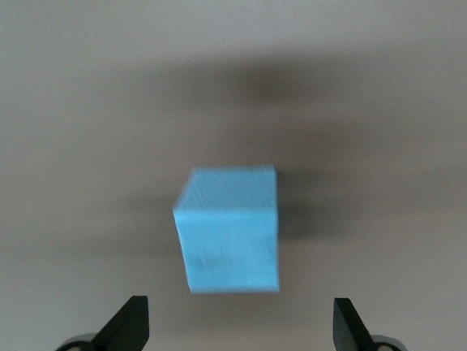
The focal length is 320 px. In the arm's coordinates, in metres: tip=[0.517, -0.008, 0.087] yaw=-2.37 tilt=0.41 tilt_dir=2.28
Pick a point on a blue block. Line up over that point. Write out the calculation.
Blue block: pixel (225, 209)
Going straight down, the gripper lands at: (246, 252)
Gap right in the image ≈ -0.012 m
Gap up in the image ≈ 0.027 m
Image right, in the arm's axes = (cos(yaw), sin(yaw)) = (cos(-2.37), sin(-2.37)) = (-0.717, -0.697)
Image up, in the arm's axes = (-sin(yaw), cos(yaw)) = (0.697, -0.717)
Move = gap right × image right + gap up × image up = -0.012 × (-0.717, -0.697) + 0.027 × (0.697, -0.717) = (0.027, -0.011) m
New position = tip + move = (0.517, -0.008) + (0.027, -0.011) = (0.544, -0.019) m
Distance to move = √(0.027² + (-0.011)²) = 0.029 m
Lined up before moving (within 0.02 m)? 0.029 ≥ 0.02, so no
